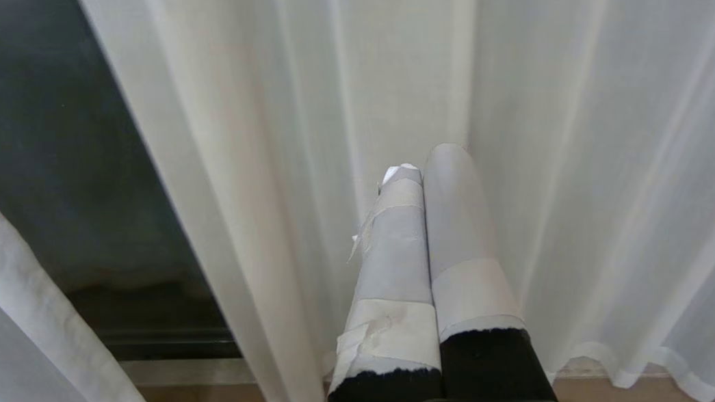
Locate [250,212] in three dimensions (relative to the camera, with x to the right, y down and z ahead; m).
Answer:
(-0.168, 0.018, 0.708)

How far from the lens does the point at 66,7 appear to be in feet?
2.49

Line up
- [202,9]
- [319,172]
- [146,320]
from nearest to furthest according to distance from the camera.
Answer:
1. [202,9]
2. [319,172]
3. [146,320]

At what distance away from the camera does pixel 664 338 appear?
997mm

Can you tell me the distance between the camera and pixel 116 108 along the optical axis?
2.860 ft

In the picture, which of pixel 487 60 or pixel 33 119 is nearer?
pixel 487 60

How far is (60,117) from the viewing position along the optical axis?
903mm

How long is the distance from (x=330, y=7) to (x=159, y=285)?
954mm

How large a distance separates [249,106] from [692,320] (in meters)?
1.13

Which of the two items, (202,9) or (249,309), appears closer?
(202,9)

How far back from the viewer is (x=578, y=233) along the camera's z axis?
798 millimetres

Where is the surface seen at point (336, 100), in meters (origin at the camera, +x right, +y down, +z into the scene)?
(-0.029, -0.151, 0.667)

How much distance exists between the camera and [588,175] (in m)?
0.71

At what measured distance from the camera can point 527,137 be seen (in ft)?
2.19

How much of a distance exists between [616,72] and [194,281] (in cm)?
107.4

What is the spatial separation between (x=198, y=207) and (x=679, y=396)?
131.5 centimetres

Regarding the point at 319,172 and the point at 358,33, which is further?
the point at 319,172

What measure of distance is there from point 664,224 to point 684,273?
5.47 inches

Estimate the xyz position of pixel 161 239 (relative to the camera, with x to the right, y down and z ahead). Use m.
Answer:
(-0.478, 0.095, 1.110)

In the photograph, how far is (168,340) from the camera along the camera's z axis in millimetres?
1350

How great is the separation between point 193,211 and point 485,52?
523 millimetres

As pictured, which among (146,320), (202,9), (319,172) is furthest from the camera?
(146,320)

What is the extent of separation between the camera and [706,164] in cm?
70.1
